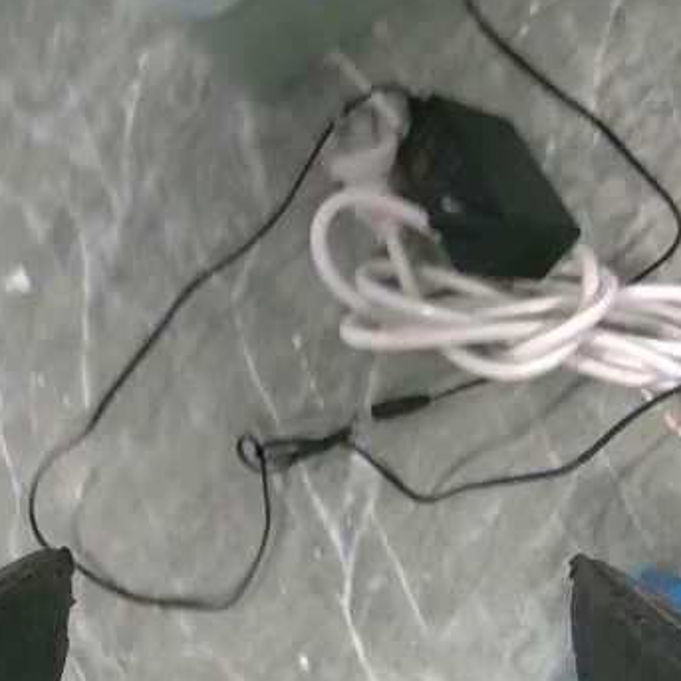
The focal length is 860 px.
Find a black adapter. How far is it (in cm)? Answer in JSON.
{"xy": [469, 173], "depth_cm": 32.5}
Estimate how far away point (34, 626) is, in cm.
13.3
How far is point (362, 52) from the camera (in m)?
0.391
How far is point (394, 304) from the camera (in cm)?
34.2
